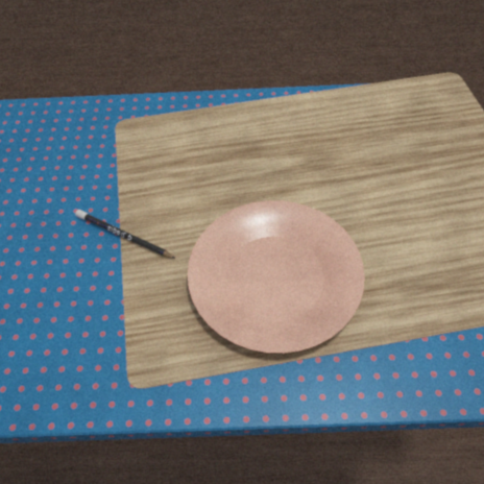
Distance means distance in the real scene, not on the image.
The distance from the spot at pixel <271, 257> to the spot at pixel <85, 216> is 0.24 m.
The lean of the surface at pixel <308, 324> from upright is 67 degrees.
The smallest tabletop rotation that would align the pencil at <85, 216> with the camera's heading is 59 degrees.
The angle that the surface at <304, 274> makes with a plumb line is 90 degrees.
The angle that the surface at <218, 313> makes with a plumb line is 67 degrees.
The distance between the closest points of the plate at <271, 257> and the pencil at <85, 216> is 0.03 m.
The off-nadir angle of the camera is 34 degrees.
